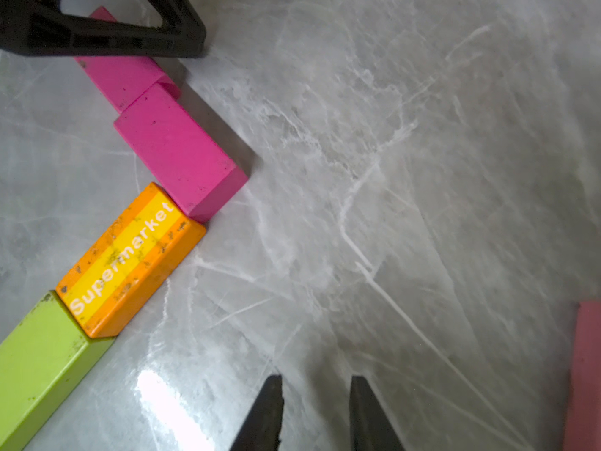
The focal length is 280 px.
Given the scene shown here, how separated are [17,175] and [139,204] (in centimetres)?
8.8

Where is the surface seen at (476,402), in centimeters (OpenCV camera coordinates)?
(6.6, 6.1, 10.1)

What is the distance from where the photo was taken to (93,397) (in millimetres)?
125

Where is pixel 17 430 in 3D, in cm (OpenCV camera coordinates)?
(-10.8, 7.4, 11.4)

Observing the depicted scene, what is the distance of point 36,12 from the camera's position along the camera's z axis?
0.09 metres

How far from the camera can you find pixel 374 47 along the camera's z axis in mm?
142

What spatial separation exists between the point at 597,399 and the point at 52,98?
0.27 m

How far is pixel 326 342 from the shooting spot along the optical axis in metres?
0.12

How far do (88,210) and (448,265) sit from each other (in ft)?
0.56

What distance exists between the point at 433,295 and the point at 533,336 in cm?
3.8

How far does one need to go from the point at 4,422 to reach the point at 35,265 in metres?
0.06

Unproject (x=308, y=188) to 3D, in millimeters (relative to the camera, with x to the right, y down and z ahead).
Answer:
(4, -15, 131)

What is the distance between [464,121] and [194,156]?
4.77 inches

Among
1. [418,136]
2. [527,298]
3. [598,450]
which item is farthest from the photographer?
[418,136]

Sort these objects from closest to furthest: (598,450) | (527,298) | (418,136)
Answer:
(598,450) → (527,298) → (418,136)

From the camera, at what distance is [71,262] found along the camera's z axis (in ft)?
0.47

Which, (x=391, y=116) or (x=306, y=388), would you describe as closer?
(x=306, y=388)

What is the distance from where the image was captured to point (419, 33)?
14.0cm

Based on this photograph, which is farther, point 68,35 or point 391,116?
point 391,116

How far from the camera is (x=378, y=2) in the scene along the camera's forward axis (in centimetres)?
14.8

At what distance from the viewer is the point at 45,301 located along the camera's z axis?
122 millimetres

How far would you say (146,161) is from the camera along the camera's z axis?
13.0 cm
